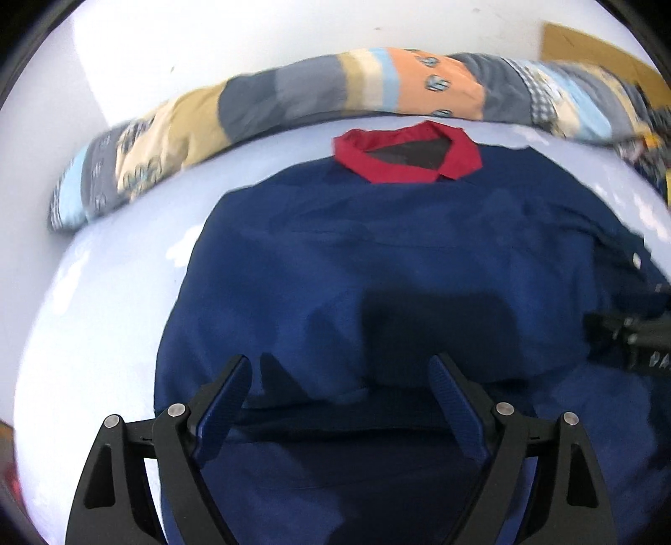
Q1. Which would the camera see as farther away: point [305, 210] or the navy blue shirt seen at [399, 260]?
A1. point [305, 210]

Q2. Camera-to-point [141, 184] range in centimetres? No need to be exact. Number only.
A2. 36

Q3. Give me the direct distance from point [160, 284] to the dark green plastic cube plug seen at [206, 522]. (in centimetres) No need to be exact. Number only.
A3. Not visible

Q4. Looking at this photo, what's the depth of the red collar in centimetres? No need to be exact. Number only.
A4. 25

